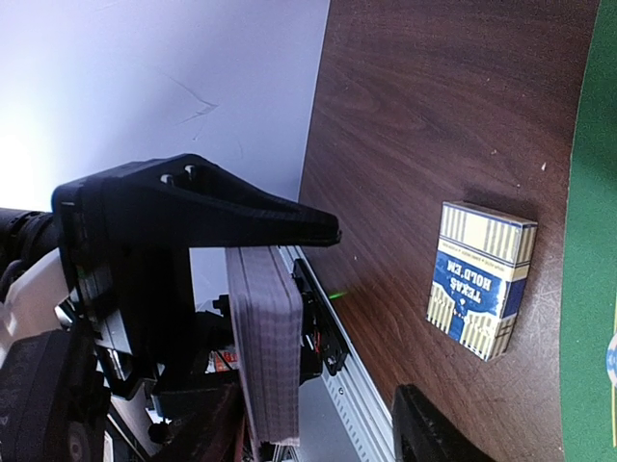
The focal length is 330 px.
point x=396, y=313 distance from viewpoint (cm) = 30.3
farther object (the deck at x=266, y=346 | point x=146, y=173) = point x=146, y=173
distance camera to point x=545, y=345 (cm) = 15.3
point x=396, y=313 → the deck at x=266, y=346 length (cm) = 24.8
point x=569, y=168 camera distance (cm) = 13.7
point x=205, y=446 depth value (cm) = 5.6
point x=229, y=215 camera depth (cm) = 10.1
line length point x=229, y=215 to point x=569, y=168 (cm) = 17.1
